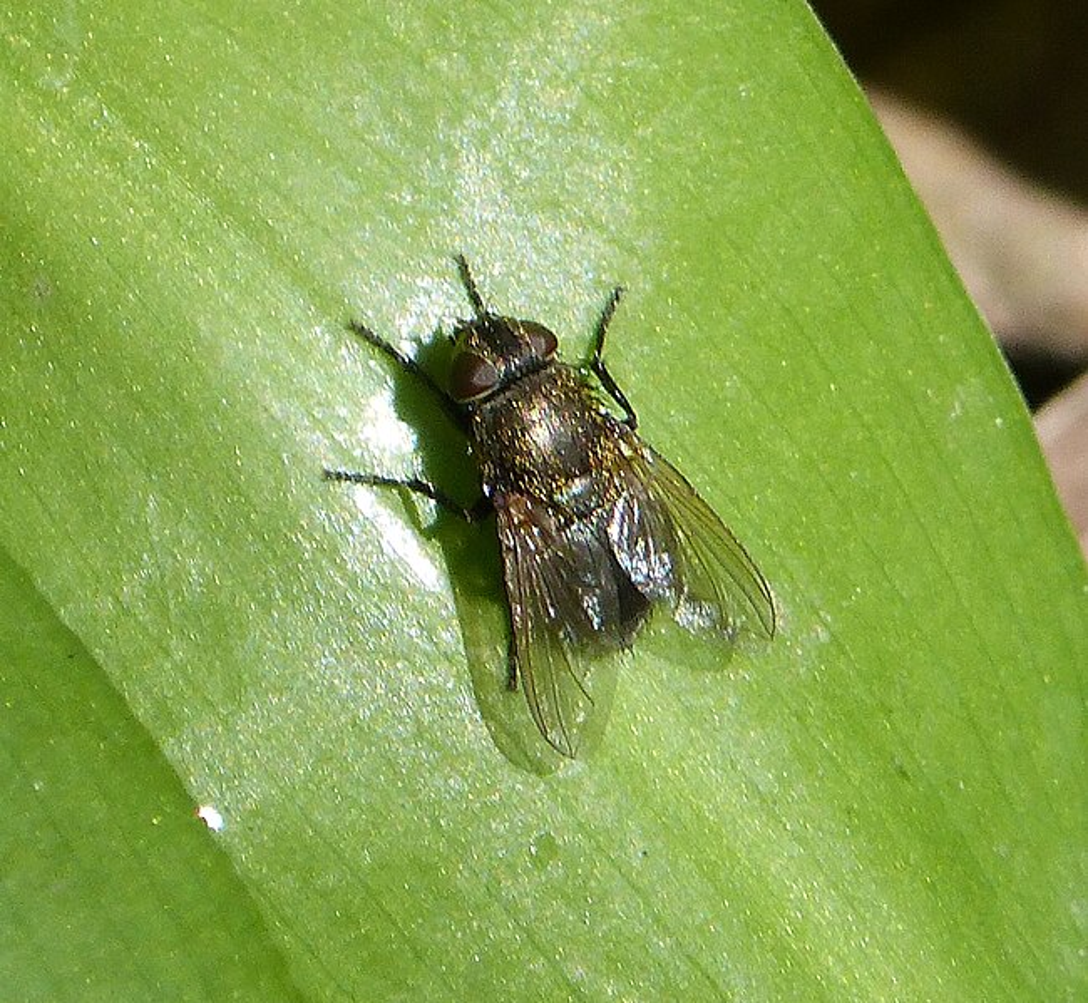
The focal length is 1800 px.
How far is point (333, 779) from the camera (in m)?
0.039
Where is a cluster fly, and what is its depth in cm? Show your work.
Location: (576, 511)
Endpoints: (459, 257), (636, 632)
Apparent size = √((636 − 459)² + (632 − 257)²) = 415 px
Real size ≈ 1.0 cm
Depth = focal length × real size / apparent size = 1800 × 1.0 / 415 = 4.3 cm
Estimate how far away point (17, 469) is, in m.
0.038
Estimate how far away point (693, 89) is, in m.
0.041
